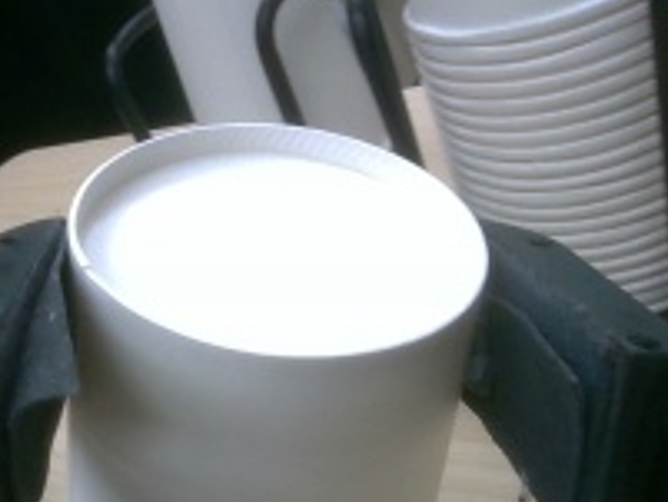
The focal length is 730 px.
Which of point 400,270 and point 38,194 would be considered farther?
point 38,194

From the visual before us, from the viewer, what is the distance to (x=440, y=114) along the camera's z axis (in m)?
0.22

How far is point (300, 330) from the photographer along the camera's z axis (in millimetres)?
81

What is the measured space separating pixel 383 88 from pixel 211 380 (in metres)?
0.14

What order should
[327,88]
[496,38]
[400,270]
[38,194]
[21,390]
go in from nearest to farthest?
[21,390]
[400,270]
[496,38]
[327,88]
[38,194]

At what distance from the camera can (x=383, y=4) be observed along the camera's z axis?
69.61 inches

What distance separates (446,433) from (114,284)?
0.05 m

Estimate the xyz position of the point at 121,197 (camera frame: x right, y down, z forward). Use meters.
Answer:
(-0.030, -0.007, 0.098)

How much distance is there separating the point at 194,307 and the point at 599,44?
0.14m

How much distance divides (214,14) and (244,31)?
0.01m

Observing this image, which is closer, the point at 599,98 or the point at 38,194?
the point at 599,98

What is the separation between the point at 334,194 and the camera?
0.11 meters

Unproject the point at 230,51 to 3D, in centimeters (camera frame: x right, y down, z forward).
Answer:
(-3.4, -6.7, 23.7)

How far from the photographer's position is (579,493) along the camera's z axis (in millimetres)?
81

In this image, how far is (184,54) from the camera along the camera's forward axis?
0.807 feet

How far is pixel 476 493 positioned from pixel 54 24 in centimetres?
117.0

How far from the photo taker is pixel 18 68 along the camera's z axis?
1.16 m

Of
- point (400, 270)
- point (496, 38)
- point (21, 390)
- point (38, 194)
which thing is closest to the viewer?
point (21, 390)

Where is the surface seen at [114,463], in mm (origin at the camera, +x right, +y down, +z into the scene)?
(-27, 26, 86)

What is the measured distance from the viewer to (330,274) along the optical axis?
9.1 centimetres

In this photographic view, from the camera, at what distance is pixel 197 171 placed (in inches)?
4.43

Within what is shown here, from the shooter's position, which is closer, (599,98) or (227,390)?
(227,390)
